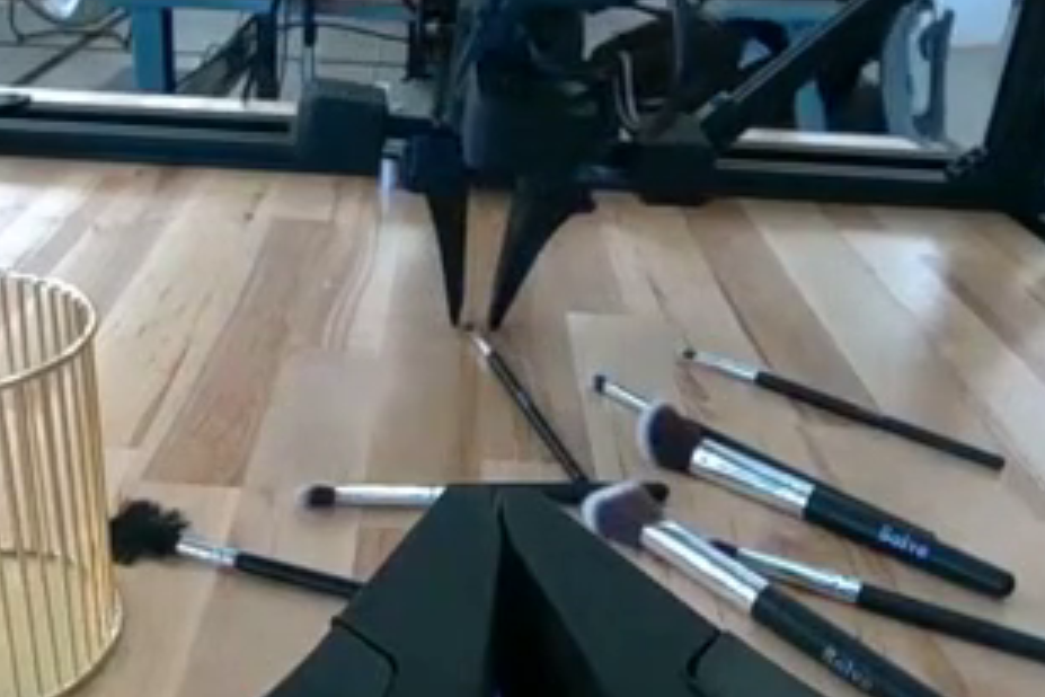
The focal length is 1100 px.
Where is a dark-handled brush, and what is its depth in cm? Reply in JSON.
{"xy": [684, 444], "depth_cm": 41.8}
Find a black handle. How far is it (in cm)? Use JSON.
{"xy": [813, 634], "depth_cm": 32.9}
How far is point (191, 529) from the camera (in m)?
0.373
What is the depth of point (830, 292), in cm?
58.8
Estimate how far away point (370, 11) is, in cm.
159.2
